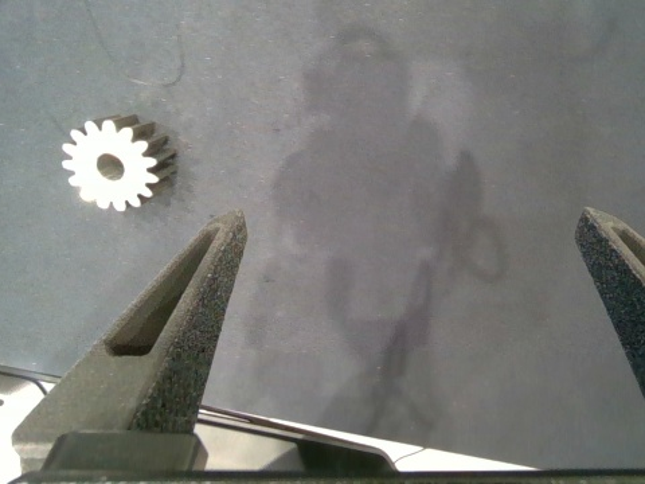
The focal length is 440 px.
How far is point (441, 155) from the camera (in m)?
0.273
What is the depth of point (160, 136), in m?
0.255
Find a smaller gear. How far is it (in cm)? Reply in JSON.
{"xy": [121, 159], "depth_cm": 23.7}
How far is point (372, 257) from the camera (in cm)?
29.8
